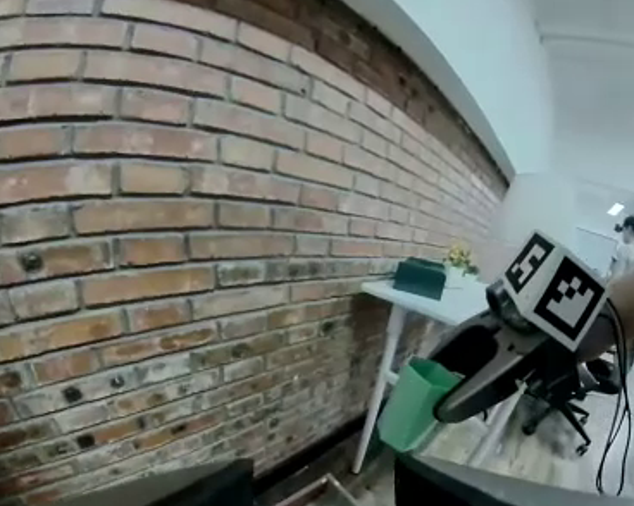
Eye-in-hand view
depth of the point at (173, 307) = 0.46 m
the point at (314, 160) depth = 0.62 m
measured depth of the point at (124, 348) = 0.40 m
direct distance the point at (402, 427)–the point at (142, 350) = 0.47 m
